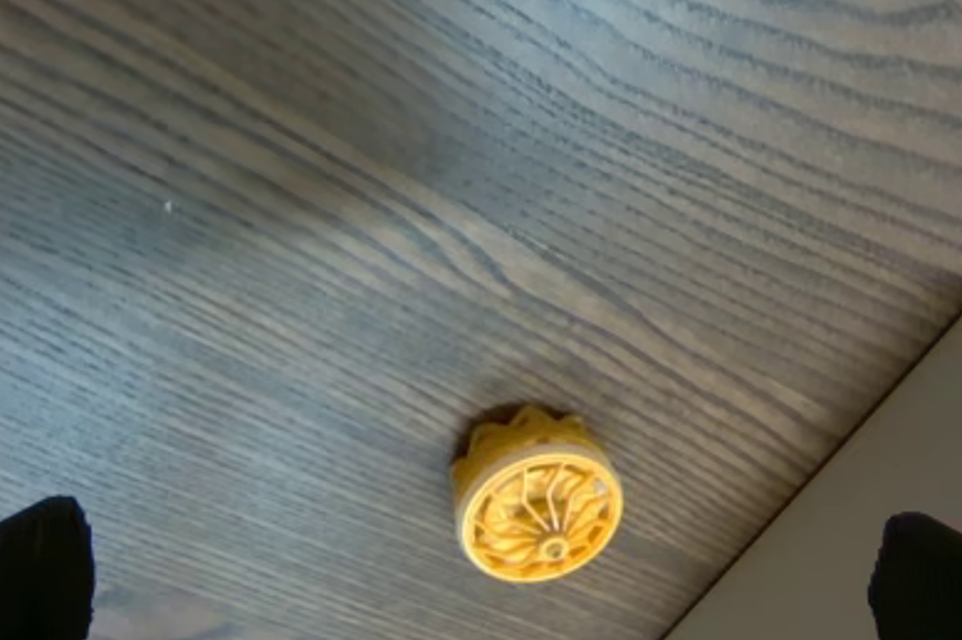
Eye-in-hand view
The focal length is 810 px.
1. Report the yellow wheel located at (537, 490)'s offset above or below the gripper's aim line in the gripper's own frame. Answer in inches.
3.7in down
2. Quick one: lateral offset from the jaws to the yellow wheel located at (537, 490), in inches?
0.6in right
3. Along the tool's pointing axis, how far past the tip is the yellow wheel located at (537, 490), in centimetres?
11.2cm
